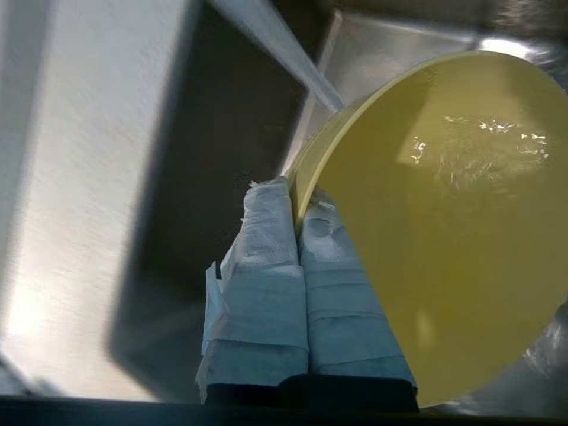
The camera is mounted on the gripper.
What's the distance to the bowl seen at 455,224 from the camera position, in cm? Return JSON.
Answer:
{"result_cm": 19.6}
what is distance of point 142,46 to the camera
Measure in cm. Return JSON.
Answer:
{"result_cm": 29.6}
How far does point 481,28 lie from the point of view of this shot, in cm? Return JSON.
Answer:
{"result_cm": 38.6}
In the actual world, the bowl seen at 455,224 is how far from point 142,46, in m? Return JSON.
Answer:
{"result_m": 0.263}
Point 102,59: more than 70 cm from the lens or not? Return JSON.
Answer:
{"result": false}
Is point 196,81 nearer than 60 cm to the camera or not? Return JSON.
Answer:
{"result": true}
